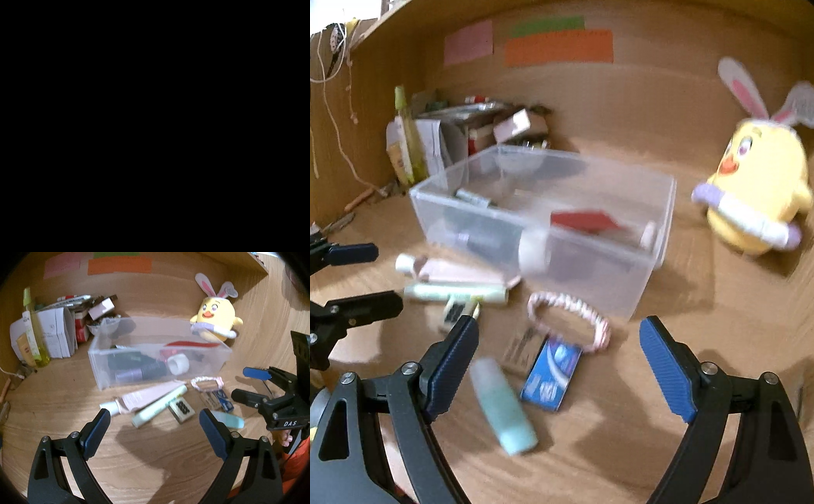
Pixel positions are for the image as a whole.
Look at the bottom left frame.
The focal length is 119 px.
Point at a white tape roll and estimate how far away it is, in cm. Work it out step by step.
Pixel: (178, 364)
Edge pixels: (168, 368), (189, 360)
Span in pixels = sqrt((189 - 168)^2 + (368 - 360)^2) = 22 px
True span ≈ 3.7 cm
Depth = focal length * true span / span in pixels = 119 * 3.7 / 22 = 20.0 cm
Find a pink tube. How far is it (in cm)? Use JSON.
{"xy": [147, 396], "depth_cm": 17.9}
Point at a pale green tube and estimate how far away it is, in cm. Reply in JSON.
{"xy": [161, 405], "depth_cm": 16.8}
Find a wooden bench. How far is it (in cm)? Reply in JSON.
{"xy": [135, 465], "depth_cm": 11.3}
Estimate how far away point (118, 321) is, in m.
0.26
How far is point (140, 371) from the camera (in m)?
0.19
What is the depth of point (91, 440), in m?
0.07
